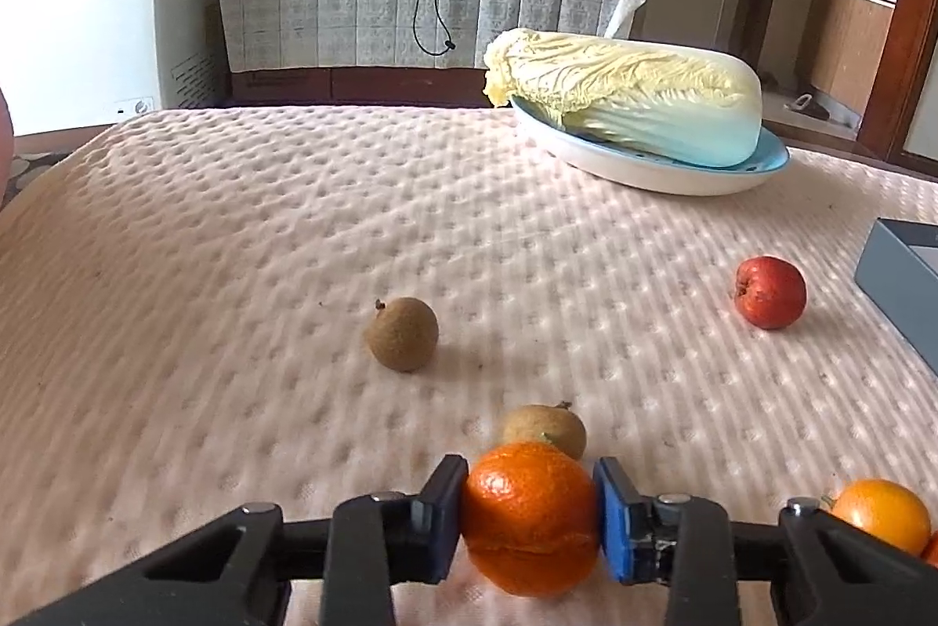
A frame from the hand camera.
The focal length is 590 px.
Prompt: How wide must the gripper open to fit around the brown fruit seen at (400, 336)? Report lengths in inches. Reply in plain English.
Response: Somewhere near 1.0 in.

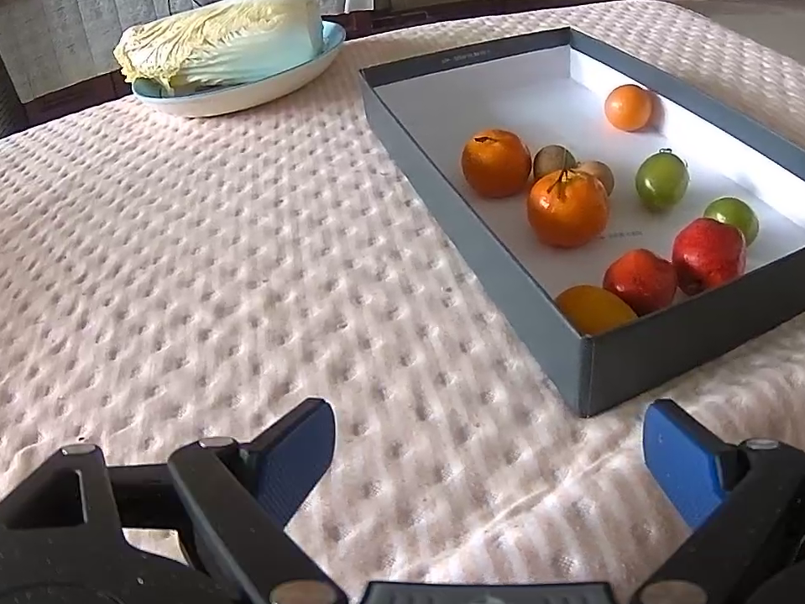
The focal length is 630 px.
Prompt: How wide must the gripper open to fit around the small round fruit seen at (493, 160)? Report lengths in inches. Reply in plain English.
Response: Somewhere near 1.5 in.

